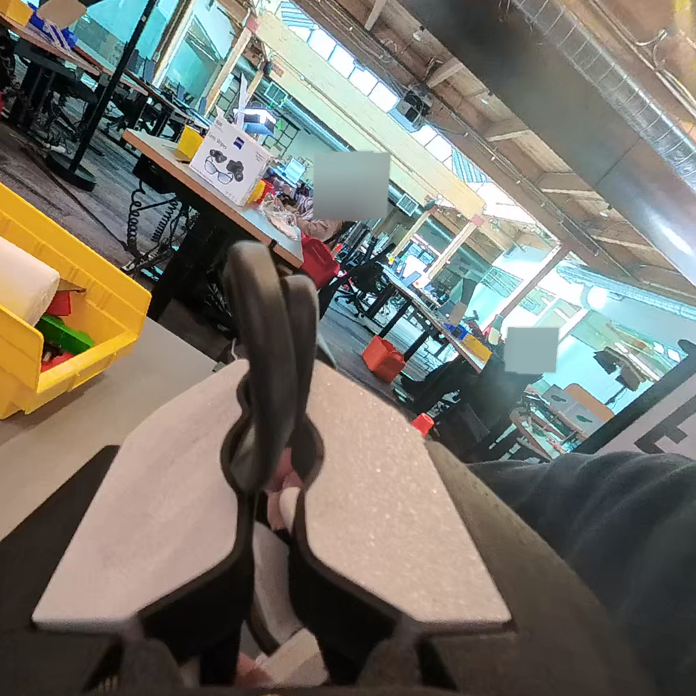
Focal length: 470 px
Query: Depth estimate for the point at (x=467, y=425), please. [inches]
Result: 108.9 in
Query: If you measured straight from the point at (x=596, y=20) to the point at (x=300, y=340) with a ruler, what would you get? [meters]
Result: 4.357 m
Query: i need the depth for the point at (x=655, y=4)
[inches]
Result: 148.8 in
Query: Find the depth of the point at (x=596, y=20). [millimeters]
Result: 3626 mm
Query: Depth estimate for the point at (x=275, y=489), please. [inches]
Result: 9.5 in
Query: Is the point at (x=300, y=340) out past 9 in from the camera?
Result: No
